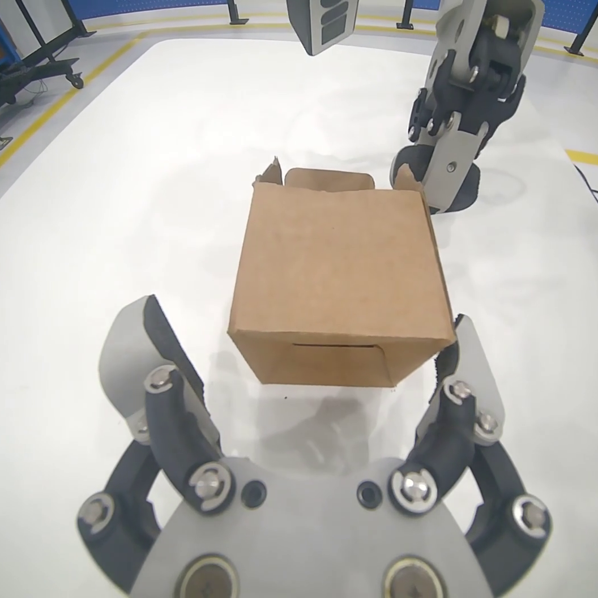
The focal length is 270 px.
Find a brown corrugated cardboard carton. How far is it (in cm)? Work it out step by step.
Pixel: (340, 293)
Edges: (238, 270), (442, 277)
Size in pixels = √((442 - 238)² + (277 - 270)²) = 204 px
True size ≈ 7.5 cm
Distance from the camera = focal length × true size / size in pixels = 270 × 7.5 / 204 = 9.9 cm
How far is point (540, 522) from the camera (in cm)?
5.7
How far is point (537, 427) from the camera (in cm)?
15.4
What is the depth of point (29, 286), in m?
0.190
